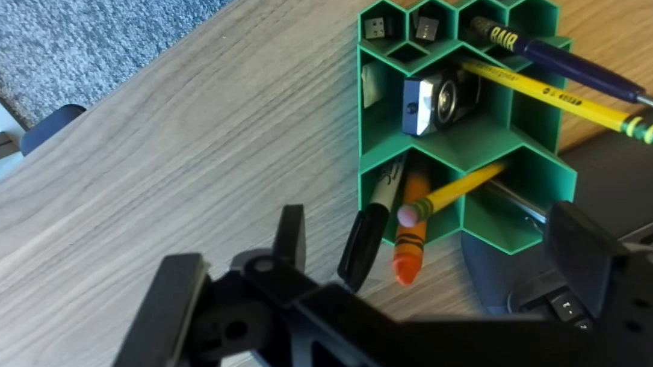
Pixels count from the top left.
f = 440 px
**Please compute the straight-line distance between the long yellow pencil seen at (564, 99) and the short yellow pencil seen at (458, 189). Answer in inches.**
About 2.2 inches.

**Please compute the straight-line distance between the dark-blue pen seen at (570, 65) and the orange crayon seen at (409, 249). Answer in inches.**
About 4.2 inches.

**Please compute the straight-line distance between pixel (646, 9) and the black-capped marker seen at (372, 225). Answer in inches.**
About 8.1 inches.

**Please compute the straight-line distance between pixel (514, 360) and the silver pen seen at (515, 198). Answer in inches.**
About 6.3 inches.

